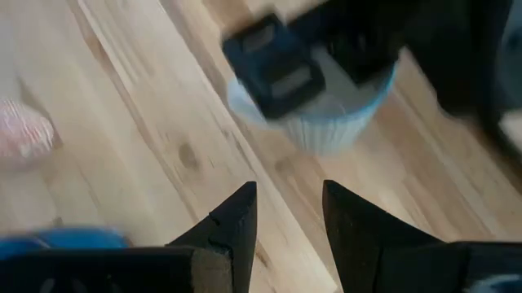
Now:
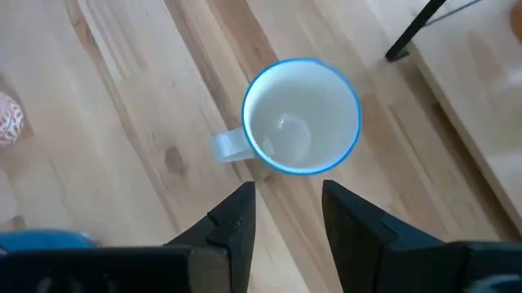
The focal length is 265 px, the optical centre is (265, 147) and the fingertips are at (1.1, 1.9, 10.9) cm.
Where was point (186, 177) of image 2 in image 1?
[200, 170]
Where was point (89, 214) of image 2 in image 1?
[116, 212]
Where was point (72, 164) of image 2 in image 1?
[97, 168]
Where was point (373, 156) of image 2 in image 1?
[381, 133]
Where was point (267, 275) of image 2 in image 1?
[283, 256]
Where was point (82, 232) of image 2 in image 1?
[111, 229]
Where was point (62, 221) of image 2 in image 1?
[95, 219]
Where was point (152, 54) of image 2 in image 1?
[158, 60]
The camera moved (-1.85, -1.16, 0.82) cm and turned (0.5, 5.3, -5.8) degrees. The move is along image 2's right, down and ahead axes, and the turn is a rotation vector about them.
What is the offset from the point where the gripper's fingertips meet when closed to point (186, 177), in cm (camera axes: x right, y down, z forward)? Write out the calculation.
Same point in image 1: (200, 170)
Lens distortion: small
With the camera's turn undone = (200, 170) rotated by (-0.5, -5.3, 5.8) degrees = (171, 165)
Disparity in x = 171 - 186 = -15 px
Pixels from centre = 171 - 265 = -94 px
Depth = (focal length * move right - pixels from centre * move ahead) / disparity = (265 * (-1.85) - (-94) * 0.82) / (-15) = (-490.25 - (-77.08)) / (-15) = -413.17 / (-15) = 27.5 cm
Right of the camera = (x - centre x) * depth / focal length = (186 - 265) * 27.5 / 265 = -8.2 cm
Down from the camera = (y - centre y) * depth / focal length = (177 - 147) * 27.5 / 265 = 3.1 cm
Offset = (right, down, depth) - fingertips = (-8.2, 3.1, 27.5) - (1.1, 1.9, 10.9) = (-9.3, 1.2, 16.6) cm
Is that point where the fingertips would close? no
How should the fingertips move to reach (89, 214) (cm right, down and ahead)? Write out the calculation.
Same point in image 1: (116, 212)
Lens distortion: small, but the shift is too small to rely on once the turn is undone
Depth: about 26.4 cm
Right of the camera: about -17.8 cm
Down from the camera: about 6.8 cm
Offset = (right, down, depth) - fingertips = (-17.8, 6.8, 26.4) - (1.1, 1.9, 10.9) = (-18.9, 4.9, 15.5) cm
Is that point where the fingertips would close? no
